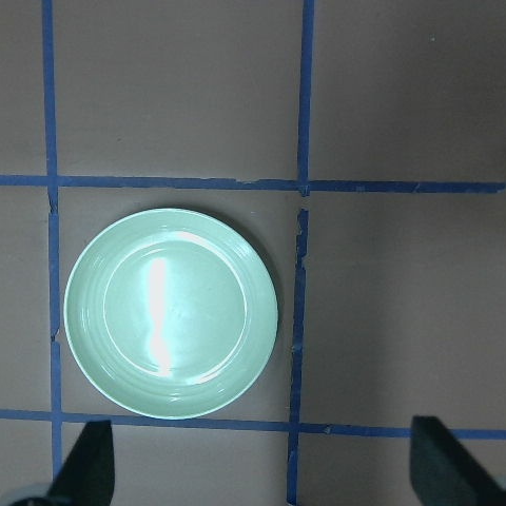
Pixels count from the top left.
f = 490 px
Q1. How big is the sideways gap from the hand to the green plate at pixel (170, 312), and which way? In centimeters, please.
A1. left by 6.2

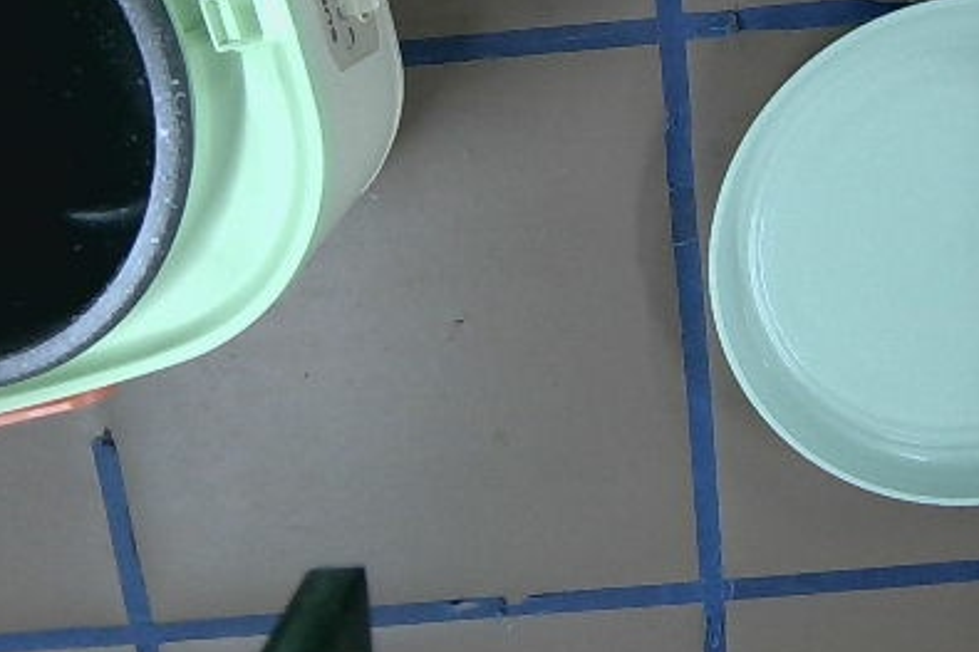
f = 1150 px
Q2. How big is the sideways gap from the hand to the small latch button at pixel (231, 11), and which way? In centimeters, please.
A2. left by 10.1

